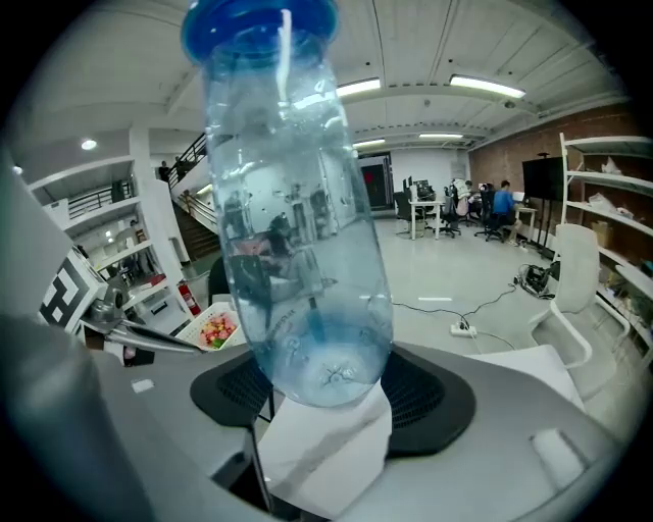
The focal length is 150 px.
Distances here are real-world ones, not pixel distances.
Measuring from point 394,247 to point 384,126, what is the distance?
3.566m

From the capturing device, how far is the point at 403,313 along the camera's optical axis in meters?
1.178

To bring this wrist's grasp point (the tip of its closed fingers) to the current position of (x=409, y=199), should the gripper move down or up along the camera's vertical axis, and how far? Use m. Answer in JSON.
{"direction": "up", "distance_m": 1.381}

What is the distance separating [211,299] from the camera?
2.282 ft

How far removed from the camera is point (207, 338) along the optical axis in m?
0.449

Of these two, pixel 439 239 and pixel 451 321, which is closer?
pixel 451 321

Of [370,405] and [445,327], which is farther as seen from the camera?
[445,327]

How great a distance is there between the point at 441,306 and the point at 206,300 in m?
2.791

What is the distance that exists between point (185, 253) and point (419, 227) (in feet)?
18.357

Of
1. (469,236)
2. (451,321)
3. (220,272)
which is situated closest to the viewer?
(220,272)

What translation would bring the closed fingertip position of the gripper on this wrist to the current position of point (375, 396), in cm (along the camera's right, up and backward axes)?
(14.6, -31.7, -24.2)

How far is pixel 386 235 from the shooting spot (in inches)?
134.70

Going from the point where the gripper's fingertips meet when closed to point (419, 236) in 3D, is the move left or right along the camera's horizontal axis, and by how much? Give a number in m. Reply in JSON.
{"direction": "right", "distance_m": 2.000}

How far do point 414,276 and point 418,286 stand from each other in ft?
0.707

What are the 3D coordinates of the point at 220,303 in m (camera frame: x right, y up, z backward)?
(-0.462, -0.163, -0.585)

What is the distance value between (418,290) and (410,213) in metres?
1.994

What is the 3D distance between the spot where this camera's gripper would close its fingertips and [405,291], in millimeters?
1575

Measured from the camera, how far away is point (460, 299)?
1.147 meters

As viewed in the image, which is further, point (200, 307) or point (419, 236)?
point (419, 236)

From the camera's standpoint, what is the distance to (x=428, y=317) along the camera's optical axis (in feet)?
3.521

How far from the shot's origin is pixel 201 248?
3.452 meters

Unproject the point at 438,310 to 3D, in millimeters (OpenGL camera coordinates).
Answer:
(937, -377, -1110)

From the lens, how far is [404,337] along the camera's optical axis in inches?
37.81

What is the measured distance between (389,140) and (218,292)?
18.429 feet

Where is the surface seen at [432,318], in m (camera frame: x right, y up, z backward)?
(0.834, -0.419, -1.051)

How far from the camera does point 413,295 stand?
1.368 metres

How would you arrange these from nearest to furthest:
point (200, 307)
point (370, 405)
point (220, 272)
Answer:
point (370, 405)
point (220, 272)
point (200, 307)
